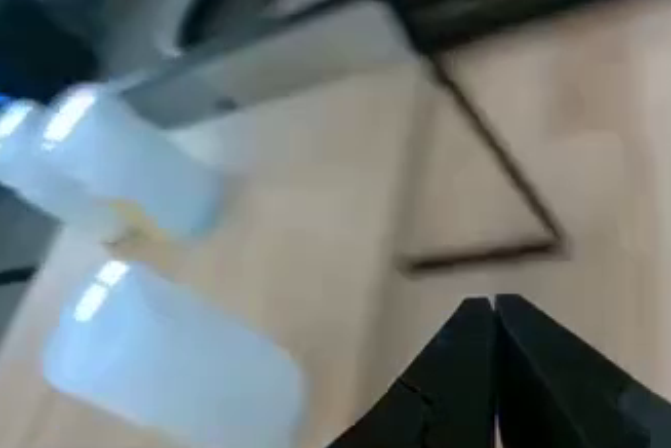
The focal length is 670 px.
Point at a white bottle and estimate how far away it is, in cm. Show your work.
Pixel: (159, 358)
Edges: (156, 428), (210, 306)
Apparent size = sqrt((210 - 156)^2 + (428 - 306)^2) = 133 px
True size: about 3.2 cm
Distance from the camera = focal length * true size / apparent size = 670 * 3.2 / 133 = 16.1 cm
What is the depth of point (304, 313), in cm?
20.1
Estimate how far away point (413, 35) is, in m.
0.240
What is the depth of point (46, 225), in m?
2.337
